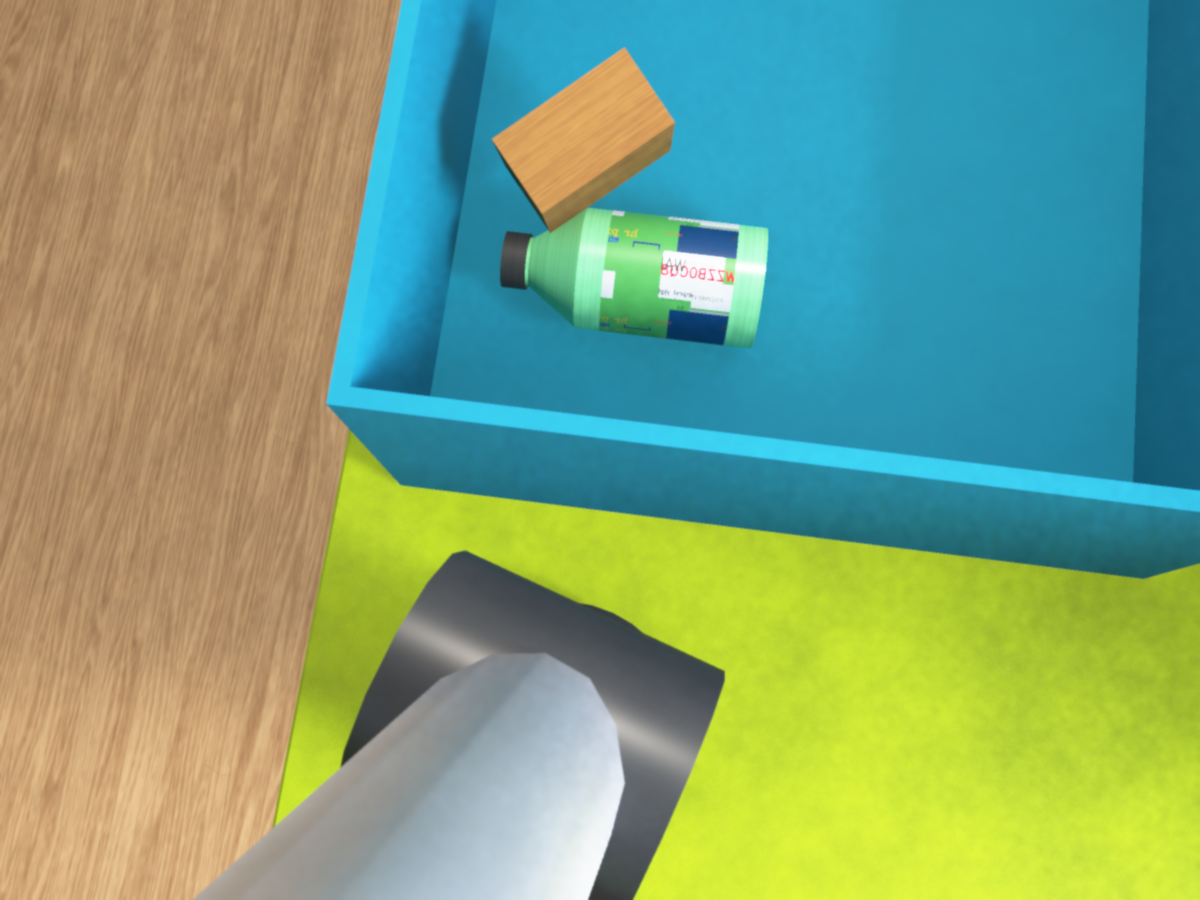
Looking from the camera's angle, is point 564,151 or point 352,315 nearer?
point 352,315

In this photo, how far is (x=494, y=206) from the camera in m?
0.686

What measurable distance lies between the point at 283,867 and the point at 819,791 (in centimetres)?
43.9

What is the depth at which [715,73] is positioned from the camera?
2.304ft

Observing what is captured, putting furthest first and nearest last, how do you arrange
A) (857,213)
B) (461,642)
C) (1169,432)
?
(857,213), (1169,432), (461,642)

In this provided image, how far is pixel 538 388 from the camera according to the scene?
66.1cm

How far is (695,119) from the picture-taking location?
2.284 ft

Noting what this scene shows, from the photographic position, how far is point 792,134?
2.273ft

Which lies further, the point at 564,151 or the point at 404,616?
the point at 404,616

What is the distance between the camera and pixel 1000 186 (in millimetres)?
684

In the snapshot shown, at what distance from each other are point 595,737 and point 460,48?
404 mm

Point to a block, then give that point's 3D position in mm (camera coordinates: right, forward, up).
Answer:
(586, 140), at (-6, 567, 146)

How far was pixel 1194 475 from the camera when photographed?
0.573 metres

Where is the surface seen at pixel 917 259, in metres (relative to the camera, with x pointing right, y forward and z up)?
(0.178, 0.675, 0.107)

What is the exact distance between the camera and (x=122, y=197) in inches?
55.39

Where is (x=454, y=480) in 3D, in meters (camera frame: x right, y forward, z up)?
(-0.075, 0.618, -0.016)

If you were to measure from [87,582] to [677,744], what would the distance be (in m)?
1.088

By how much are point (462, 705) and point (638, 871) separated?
94 millimetres
